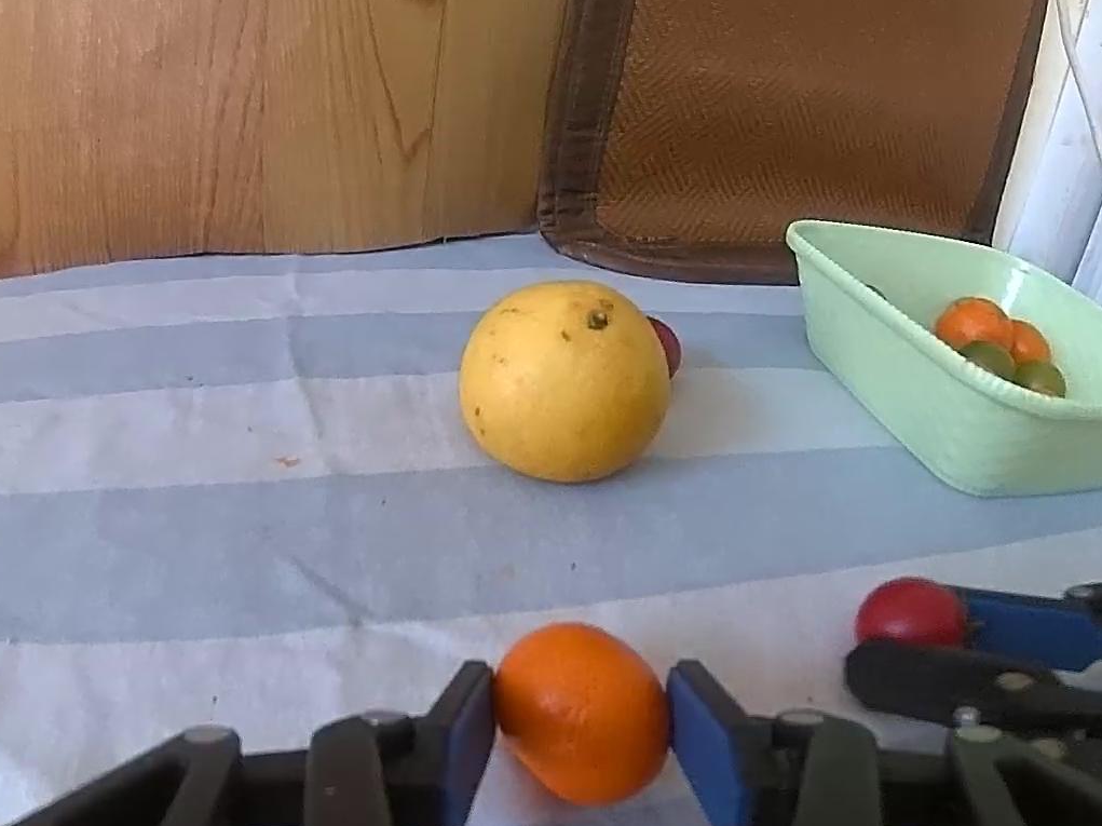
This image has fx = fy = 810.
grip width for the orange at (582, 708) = 1.4in
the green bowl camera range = 11.0in
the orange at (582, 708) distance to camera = 5.5in
